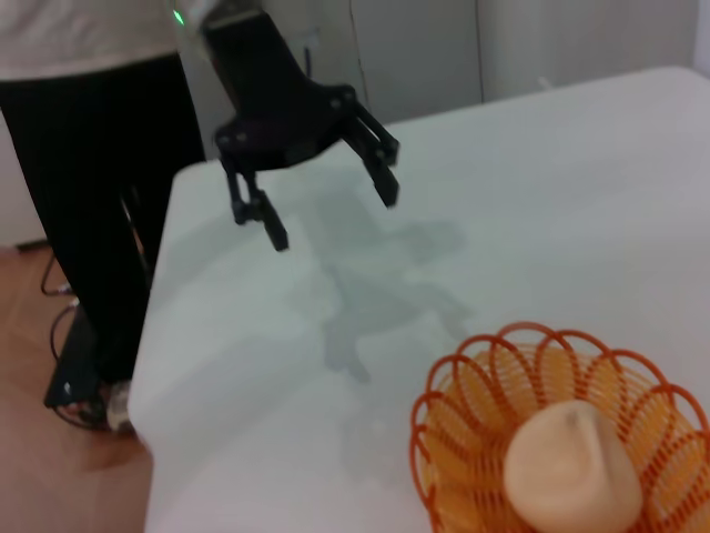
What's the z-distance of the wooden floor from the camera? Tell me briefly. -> Roughly 144.5 cm.
